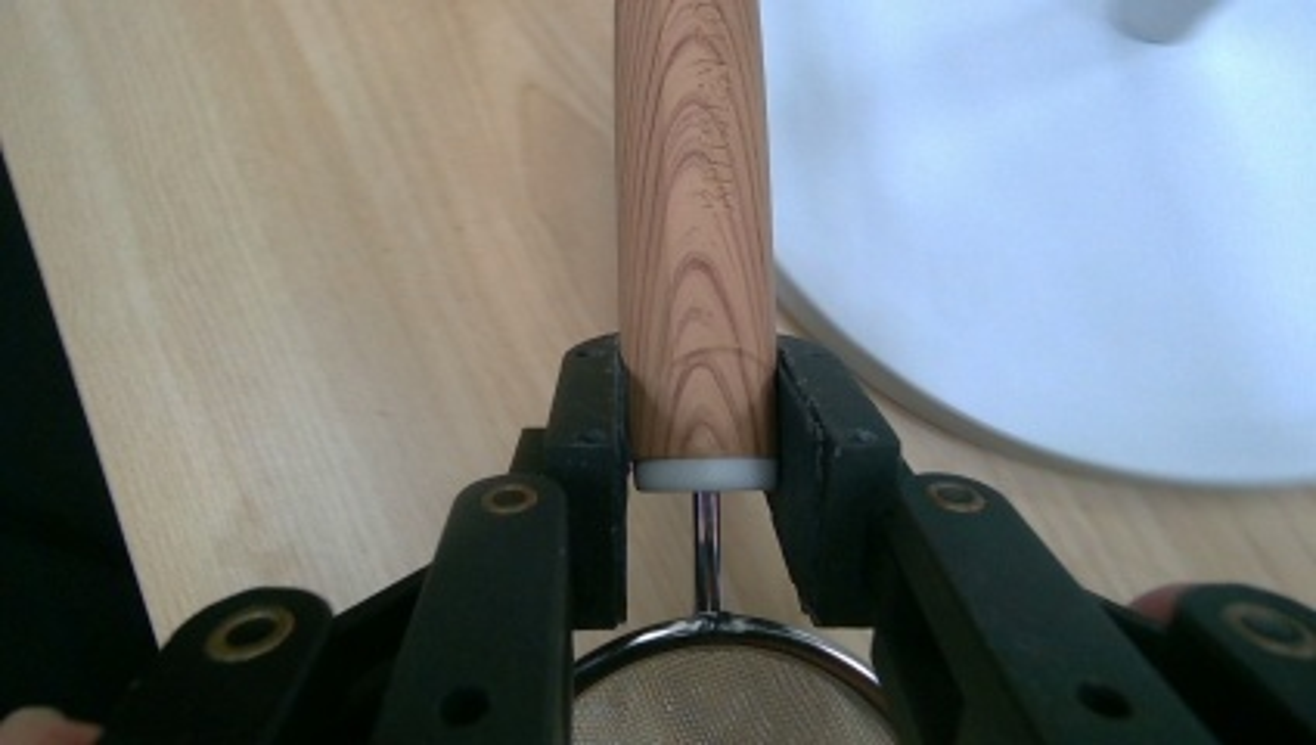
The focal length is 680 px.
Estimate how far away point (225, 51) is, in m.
0.174
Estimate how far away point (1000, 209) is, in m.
0.140
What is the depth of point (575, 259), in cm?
15.4
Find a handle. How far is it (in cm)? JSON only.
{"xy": [693, 113], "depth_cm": 9.7}
